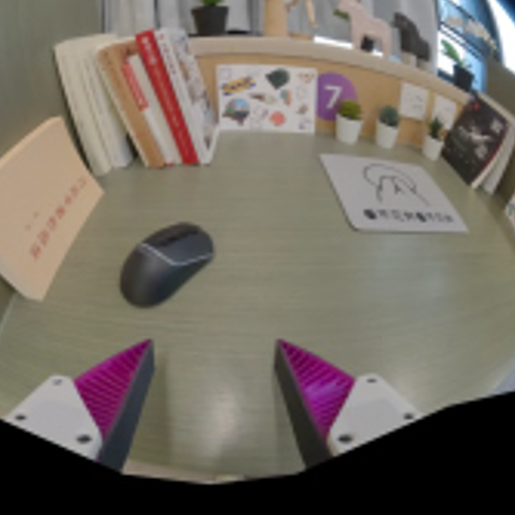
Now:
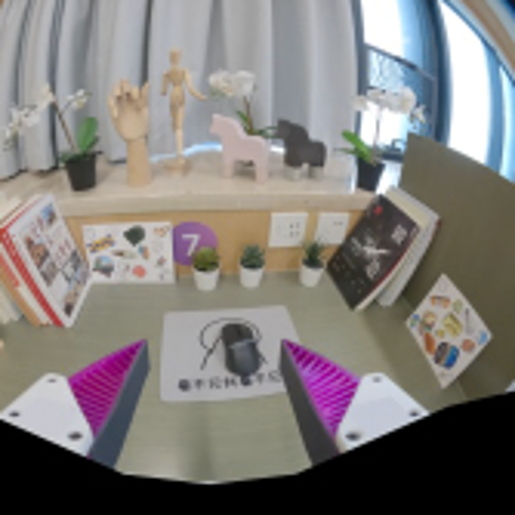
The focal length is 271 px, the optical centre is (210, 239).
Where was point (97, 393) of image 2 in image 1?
on the gripper
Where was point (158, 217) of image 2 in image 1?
[304, 63]
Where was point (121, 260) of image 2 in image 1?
[259, 104]
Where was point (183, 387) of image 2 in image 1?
[370, 216]
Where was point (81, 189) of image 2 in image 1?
[212, 35]
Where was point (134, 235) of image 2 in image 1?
[277, 78]
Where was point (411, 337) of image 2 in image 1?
[510, 224]
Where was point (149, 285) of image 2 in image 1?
[287, 134]
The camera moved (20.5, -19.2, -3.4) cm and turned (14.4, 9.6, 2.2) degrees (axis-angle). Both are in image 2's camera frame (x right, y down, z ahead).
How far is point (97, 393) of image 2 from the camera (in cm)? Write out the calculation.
Match in image 1: it moves with the camera, so can't triangulate
Depth by eye ≈ 9.4 cm
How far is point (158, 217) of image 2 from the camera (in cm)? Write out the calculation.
Match in image 1: (304, 63)
Lens distortion: too large to triangulate
Depth by eye ≈ 56.7 cm
